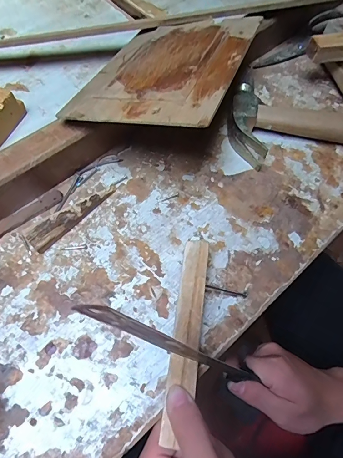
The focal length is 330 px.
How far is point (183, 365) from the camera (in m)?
0.267
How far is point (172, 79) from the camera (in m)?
0.342
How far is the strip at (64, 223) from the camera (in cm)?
32.9
